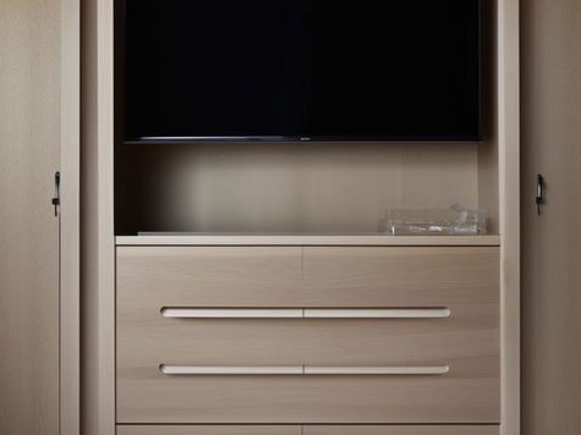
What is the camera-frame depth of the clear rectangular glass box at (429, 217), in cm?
291.2
